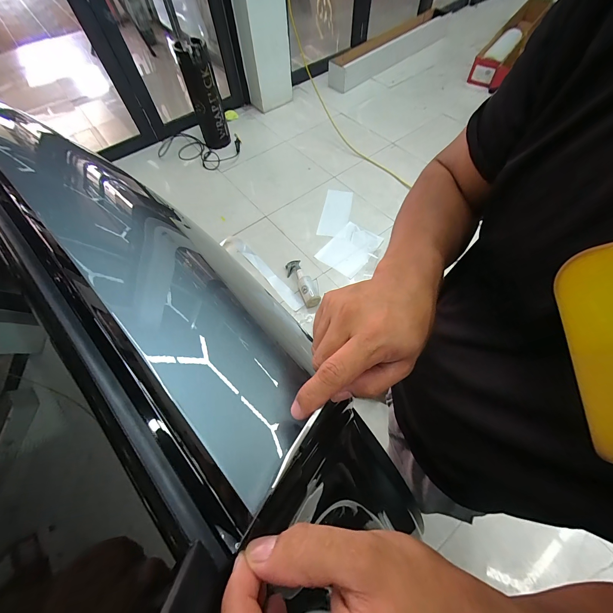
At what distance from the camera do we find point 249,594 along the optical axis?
0.402 ft

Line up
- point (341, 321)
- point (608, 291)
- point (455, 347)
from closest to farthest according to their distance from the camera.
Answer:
1. point (608, 291)
2. point (341, 321)
3. point (455, 347)

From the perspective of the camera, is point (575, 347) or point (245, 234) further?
point (245, 234)

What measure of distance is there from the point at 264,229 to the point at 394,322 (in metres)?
1.77

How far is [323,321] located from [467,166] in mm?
236

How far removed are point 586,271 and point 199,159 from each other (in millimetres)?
2626

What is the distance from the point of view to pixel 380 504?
522 mm

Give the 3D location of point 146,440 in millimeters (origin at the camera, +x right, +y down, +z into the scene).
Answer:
(-95, 80, 167)

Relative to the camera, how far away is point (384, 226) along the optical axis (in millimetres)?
1771

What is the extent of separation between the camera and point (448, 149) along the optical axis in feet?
1.12

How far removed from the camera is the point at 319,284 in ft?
5.21

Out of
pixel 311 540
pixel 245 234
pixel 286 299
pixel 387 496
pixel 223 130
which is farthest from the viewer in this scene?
pixel 223 130

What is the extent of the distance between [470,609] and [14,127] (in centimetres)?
100.1

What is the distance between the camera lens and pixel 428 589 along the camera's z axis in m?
0.12

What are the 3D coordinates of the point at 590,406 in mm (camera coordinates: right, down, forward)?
(103, 36, 101)

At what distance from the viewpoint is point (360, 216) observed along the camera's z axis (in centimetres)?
181.4

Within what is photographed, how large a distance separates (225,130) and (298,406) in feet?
8.76

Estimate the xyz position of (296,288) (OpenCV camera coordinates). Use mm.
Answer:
(-57, -104, 1591)

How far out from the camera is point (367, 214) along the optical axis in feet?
6.01

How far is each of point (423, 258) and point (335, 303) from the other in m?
0.10

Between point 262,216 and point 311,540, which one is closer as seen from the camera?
point 311,540

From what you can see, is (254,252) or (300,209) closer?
(254,252)

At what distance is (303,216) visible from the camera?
193.1 centimetres
